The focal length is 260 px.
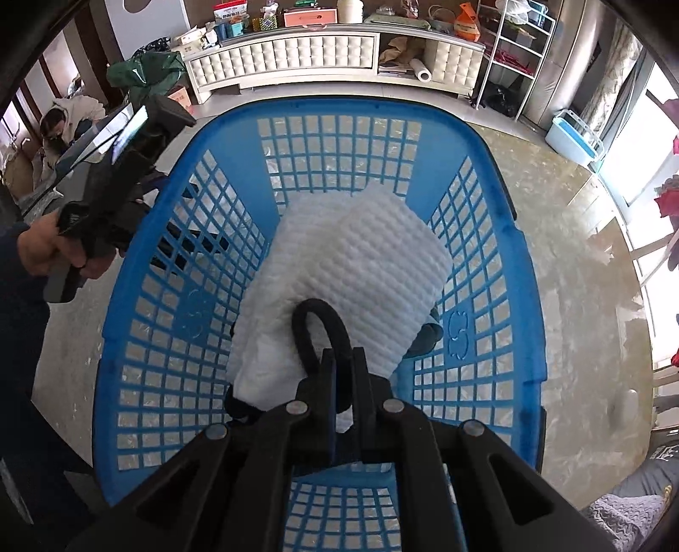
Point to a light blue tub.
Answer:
(573, 136)

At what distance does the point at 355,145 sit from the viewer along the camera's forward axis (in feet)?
0.523

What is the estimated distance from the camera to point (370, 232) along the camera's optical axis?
122 mm

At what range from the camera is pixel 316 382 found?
91 mm

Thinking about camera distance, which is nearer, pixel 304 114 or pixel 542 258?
pixel 304 114

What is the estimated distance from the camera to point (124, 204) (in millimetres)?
130

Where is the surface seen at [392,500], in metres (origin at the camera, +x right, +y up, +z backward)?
(0.035, -0.145, -0.132)

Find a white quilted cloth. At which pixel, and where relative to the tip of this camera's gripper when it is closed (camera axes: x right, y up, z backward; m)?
[365,263], offset (0.011, 0.049, 0.004)

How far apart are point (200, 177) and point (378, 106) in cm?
12.0

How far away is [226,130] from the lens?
0.136m

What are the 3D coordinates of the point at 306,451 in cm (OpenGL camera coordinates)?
(-1.0, -4.5, -6.2)

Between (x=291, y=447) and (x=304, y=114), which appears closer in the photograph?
(x=291, y=447)

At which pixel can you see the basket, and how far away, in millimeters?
[187,314], 133 millimeters

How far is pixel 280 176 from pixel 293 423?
0.563 feet

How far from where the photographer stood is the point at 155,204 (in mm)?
107

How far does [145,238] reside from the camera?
0.098 meters

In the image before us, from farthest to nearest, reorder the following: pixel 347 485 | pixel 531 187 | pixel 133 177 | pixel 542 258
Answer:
pixel 531 187 > pixel 542 258 > pixel 347 485 > pixel 133 177

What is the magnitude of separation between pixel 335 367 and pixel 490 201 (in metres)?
0.109

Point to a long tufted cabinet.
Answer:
(297,55)

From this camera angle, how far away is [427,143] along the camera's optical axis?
0.494ft

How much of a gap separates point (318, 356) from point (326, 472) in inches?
4.57
